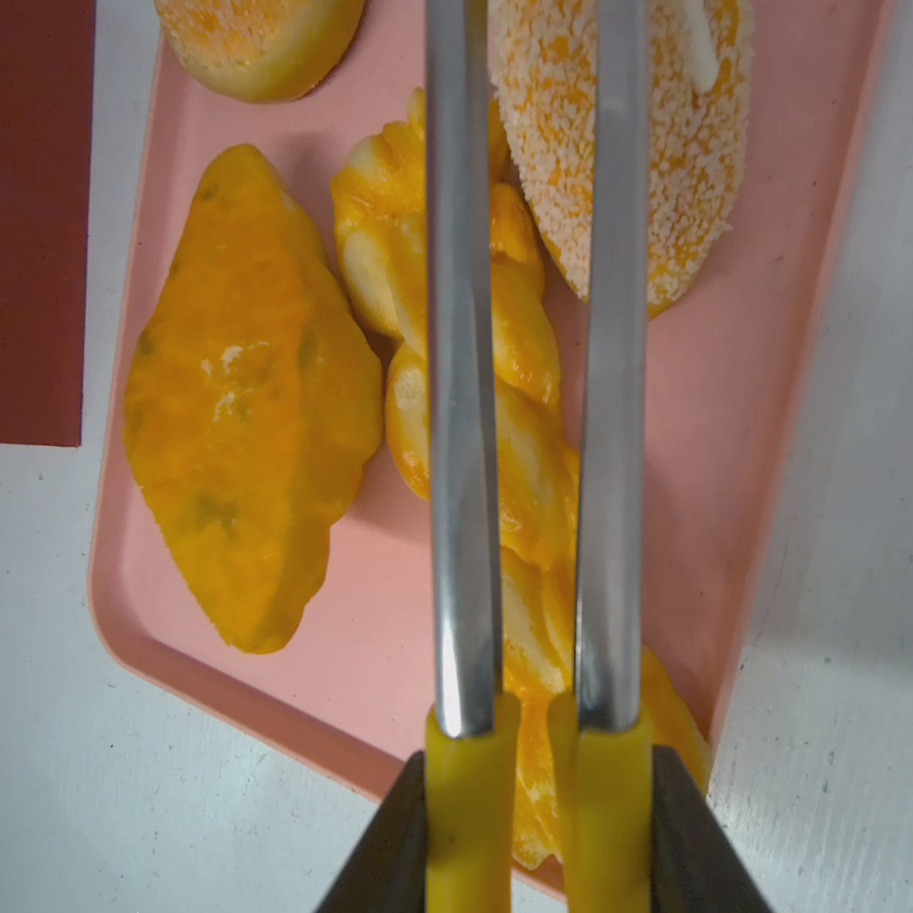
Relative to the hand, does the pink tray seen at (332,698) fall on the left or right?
left

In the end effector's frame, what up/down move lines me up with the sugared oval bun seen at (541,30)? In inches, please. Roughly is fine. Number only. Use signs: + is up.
5

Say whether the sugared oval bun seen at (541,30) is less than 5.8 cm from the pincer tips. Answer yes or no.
No

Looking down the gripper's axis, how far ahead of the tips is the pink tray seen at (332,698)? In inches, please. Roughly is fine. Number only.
3

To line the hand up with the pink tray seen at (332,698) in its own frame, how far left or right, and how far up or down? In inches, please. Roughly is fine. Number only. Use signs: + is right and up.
(-3, -3)

